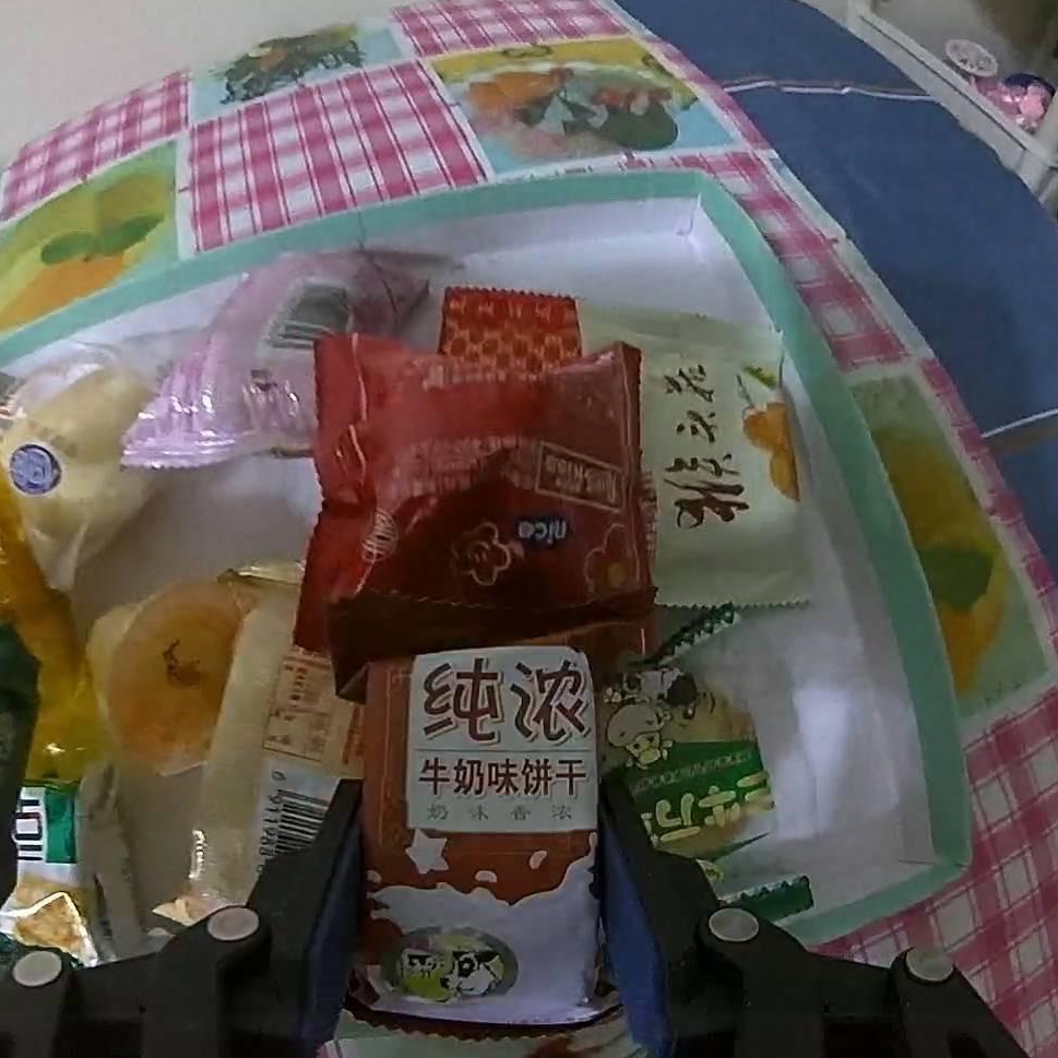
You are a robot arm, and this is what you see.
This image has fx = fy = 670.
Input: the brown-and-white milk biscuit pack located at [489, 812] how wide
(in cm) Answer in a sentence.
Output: The breadth of the brown-and-white milk biscuit pack located at [489, 812] is about 3.7 centimeters.
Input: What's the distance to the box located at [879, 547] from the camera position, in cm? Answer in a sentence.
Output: From where the picture was taken, the box located at [879, 547] is about 15.3 centimeters away.
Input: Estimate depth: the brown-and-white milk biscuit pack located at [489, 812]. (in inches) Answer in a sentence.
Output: The distance between the lens and the brown-and-white milk biscuit pack located at [489, 812] is 4.1 inches.
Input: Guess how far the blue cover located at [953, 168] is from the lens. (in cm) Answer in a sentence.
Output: The camera sees the blue cover located at [953, 168] at a depth of 22.7 centimeters.
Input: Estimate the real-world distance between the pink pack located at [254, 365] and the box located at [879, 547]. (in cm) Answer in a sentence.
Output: The distance from the pink pack located at [254, 365] to the box located at [879, 547] is 16.2 centimeters.
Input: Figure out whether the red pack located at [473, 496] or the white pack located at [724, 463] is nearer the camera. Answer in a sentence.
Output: From the camera's viewpoint, the closer of the white pack located at [724, 463] and the red pack located at [473, 496] is the red pack.
